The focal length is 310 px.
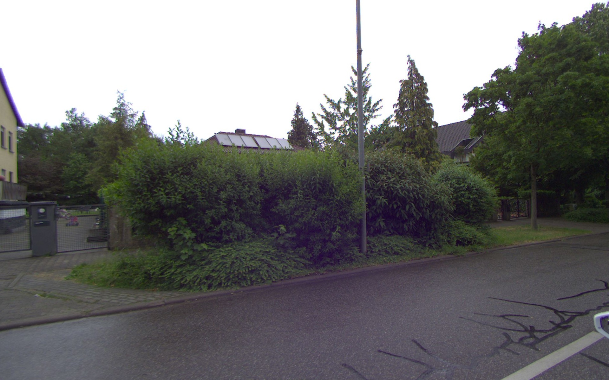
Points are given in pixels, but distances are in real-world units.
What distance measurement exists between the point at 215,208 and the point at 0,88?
25.7 metres

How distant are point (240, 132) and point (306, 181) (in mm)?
26617

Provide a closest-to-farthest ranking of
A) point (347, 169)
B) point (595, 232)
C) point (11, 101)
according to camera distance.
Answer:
point (347, 169) < point (595, 232) < point (11, 101)

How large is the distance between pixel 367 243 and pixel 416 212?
6.29 feet

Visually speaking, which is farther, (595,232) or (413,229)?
(595,232)

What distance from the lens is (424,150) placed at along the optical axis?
75.9 feet

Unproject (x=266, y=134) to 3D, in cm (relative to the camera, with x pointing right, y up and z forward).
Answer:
(-430, 596, 3331)

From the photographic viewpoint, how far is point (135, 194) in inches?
238

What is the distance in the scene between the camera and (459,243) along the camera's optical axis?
9.52 meters

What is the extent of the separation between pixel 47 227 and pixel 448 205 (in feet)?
35.7

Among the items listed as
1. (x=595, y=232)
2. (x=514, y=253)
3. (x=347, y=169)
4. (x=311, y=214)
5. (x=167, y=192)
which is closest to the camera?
(x=167, y=192)

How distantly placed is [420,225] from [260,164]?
227 inches

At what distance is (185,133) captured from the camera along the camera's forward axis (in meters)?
6.97

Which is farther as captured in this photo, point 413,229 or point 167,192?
point 413,229

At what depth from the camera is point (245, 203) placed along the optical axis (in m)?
6.60

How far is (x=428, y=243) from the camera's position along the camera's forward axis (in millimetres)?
9262

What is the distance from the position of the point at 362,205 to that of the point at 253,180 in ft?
8.79

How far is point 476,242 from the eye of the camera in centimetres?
989

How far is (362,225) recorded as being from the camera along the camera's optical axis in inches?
307

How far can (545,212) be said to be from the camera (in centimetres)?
2341

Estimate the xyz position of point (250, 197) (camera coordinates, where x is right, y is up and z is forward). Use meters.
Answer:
(-1.24, -0.12, 6.93)

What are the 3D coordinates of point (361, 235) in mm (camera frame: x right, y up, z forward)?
(1379, -1034, 7827)
